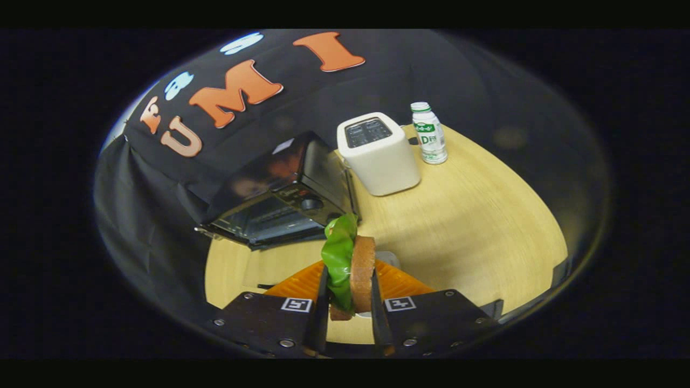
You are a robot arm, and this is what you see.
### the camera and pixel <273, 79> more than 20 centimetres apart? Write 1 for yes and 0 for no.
1

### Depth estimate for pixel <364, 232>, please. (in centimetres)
34.4 centimetres

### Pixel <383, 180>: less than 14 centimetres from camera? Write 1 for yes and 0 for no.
0

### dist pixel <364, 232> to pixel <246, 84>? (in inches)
24.4 inches

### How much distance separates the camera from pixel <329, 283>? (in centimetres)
10.6 centimetres

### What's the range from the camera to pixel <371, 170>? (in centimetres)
31.4 centimetres

